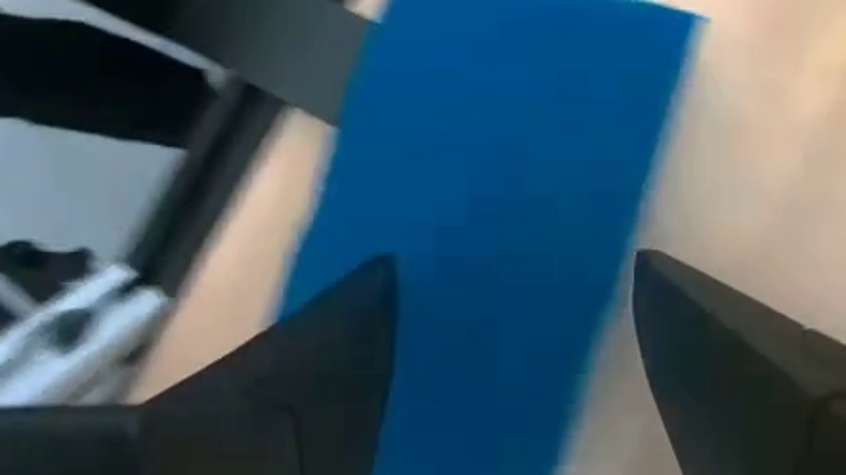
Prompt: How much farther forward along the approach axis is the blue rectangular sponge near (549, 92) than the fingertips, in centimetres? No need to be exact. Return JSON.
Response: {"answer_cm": 1}

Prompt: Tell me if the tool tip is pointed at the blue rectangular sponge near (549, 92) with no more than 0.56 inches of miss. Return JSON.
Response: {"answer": false}

